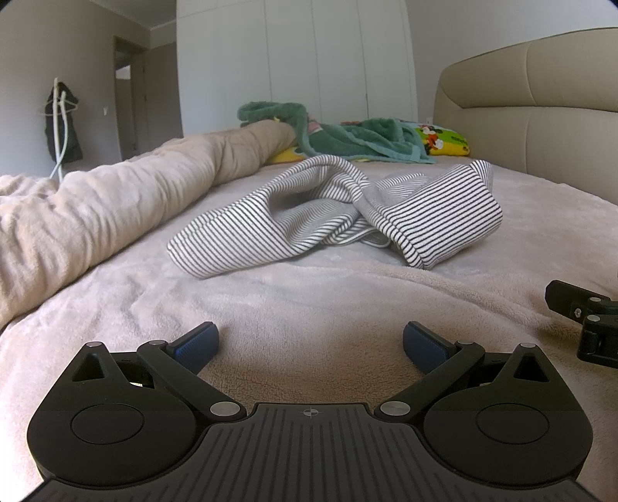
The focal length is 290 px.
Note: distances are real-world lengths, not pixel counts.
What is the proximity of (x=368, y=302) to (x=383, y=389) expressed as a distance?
0.255 feet

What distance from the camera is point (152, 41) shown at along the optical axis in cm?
266.6

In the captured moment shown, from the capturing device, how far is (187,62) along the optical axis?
197.1 centimetres

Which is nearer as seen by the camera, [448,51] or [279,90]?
[448,51]

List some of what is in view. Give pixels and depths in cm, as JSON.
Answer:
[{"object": "pinkish-beige fleece bed cover", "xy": [309, 294], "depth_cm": 21.3}, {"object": "crumpled black-and-white striped cotton garment", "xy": [328, 216], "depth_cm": 30.2}]

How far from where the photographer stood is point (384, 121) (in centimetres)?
116.4

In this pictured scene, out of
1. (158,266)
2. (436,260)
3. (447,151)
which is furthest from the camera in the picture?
(447,151)

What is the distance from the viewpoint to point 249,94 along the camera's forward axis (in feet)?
7.055

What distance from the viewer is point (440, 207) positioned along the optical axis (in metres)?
0.226

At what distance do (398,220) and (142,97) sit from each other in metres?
4.206

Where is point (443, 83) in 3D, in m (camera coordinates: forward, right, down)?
(1.379, 0.780, -1.069)

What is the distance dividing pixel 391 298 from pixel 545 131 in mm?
1040

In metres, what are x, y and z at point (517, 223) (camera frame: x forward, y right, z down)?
(0.335, 0.291, -0.050)

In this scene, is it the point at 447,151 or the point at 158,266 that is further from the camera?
the point at 447,151

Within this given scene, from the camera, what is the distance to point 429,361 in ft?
0.360

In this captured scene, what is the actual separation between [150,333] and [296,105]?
4.203 feet

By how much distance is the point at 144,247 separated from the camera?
1.145 ft

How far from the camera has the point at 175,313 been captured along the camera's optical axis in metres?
0.190
